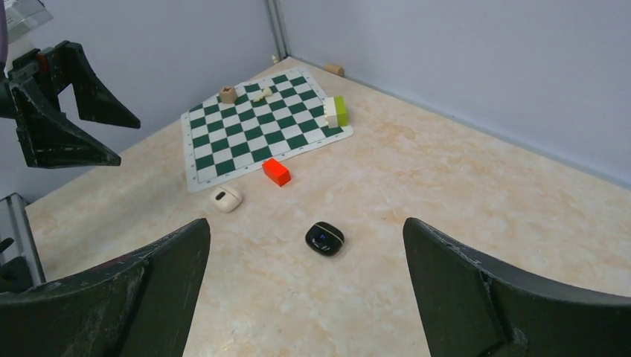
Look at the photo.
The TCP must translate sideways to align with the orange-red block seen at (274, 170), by 0.066 metres to the left.
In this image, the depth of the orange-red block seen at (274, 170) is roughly 0.561 metres.
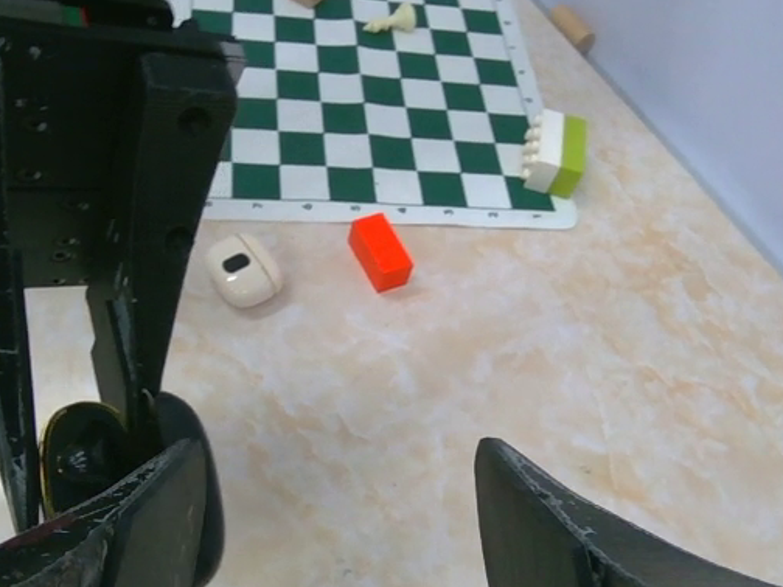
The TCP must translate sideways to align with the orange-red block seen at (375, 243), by 0.016 metres to the right.
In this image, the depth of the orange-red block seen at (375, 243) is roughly 0.476 metres.
